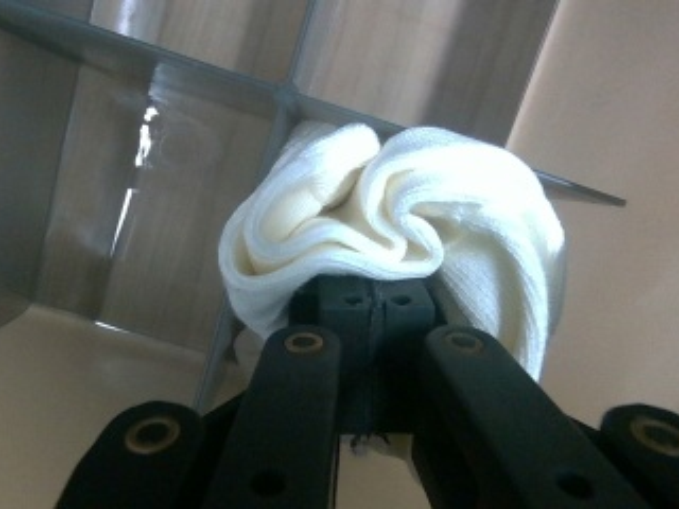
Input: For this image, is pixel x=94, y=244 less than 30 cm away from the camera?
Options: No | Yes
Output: Yes
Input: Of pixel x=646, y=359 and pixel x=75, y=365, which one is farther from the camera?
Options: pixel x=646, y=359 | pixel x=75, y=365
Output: pixel x=75, y=365
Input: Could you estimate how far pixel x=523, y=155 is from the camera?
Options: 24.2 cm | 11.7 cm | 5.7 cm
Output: 11.7 cm
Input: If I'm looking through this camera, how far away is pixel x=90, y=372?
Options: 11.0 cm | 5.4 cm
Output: 11.0 cm
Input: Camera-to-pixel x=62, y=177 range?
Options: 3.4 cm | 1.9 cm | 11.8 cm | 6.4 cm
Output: 11.8 cm
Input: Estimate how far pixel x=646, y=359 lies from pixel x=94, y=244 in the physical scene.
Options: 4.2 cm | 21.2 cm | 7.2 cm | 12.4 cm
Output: 12.4 cm
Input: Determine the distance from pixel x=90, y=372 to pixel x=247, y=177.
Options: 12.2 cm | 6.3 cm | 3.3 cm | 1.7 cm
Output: 6.3 cm
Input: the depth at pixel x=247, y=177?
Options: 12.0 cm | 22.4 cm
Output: 12.0 cm
